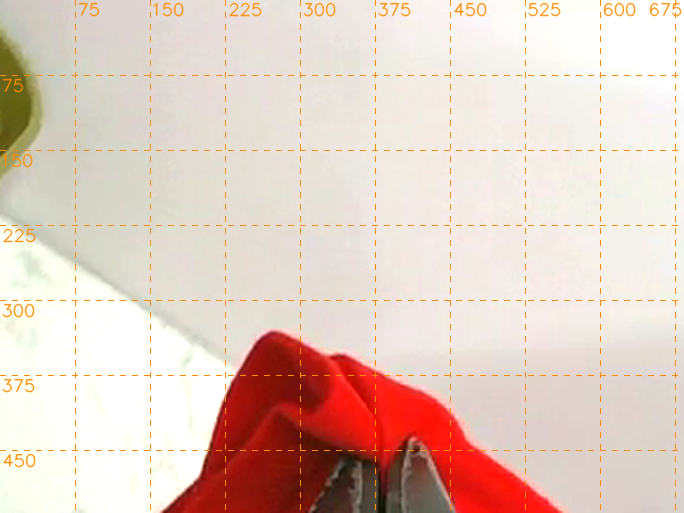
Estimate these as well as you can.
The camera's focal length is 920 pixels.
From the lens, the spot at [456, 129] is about 70.7 centimeters away.
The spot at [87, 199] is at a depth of 79.0 centimeters.
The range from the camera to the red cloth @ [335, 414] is 14.1 centimeters.
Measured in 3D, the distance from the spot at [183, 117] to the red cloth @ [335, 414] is 61.1 centimeters.
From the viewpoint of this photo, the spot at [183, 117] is 72.7 centimeters away.
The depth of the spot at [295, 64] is 68.7 centimeters.
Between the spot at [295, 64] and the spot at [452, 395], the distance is 38.0 centimeters.
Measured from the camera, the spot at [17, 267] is 78.8 centimeters away.
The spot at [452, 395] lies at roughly 90.4 centimeters from the camera.
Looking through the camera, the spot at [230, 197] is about 77.1 centimeters away.
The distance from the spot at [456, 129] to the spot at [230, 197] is 19.6 centimeters.
